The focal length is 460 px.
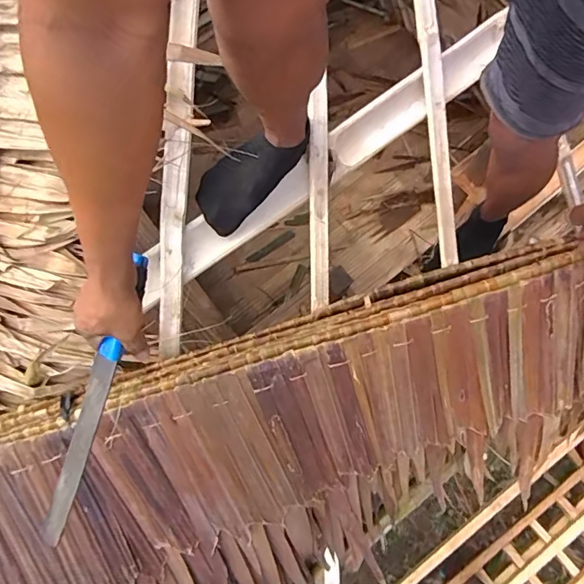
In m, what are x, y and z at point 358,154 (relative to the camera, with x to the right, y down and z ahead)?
(0.115, -0.236, 0.802)

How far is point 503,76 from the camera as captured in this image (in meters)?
0.584

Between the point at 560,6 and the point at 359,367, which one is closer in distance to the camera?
the point at 560,6

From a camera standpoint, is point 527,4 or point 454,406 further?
point 454,406

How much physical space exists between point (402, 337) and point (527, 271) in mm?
185

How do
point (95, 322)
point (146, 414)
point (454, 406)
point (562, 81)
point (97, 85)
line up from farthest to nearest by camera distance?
point (454, 406) > point (146, 414) > point (562, 81) > point (95, 322) > point (97, 85)

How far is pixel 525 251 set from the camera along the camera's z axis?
0.646 metres

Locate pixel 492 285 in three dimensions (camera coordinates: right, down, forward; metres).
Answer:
(0.268, -0.008, 0.615)

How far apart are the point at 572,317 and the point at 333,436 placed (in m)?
0.386

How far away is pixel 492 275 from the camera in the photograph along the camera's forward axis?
0.633 metres

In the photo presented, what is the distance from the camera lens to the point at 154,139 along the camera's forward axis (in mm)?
368

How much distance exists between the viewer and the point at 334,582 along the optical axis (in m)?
0.955

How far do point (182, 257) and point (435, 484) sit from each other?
0.668 metres

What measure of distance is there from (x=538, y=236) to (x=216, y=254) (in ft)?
5.482

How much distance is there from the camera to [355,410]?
699 mm

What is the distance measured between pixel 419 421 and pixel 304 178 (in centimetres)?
44.3

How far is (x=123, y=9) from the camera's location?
26.8cm

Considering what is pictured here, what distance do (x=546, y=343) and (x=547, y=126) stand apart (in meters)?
0.301

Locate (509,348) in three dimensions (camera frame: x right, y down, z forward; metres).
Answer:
(0.317, 0.083, 0.672)

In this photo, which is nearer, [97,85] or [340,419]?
[97,85]

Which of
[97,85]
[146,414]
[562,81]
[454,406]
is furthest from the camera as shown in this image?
[454,406]

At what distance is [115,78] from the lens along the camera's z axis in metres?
0.302

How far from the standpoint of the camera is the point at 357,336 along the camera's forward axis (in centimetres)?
62.5
